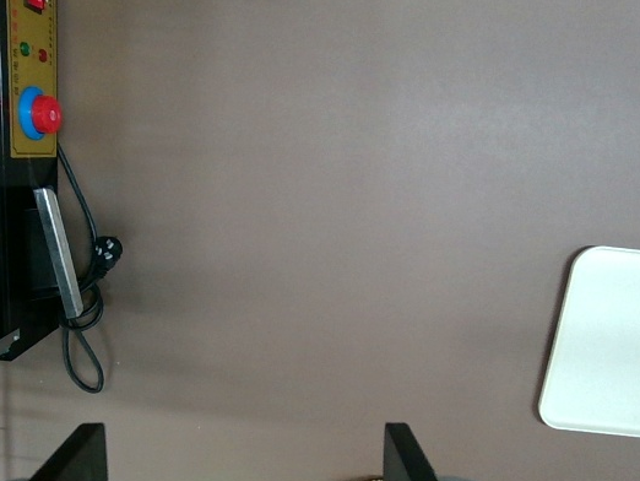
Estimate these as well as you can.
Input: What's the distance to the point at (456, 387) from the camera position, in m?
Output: 0.64 m.
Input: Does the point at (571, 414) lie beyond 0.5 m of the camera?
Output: Yes.
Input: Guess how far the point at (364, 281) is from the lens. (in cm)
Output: 61 cm.
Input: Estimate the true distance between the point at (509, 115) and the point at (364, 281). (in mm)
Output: 262 mm.
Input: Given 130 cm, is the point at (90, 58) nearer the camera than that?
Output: Yes.
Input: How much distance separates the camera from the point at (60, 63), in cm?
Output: 55 cm.
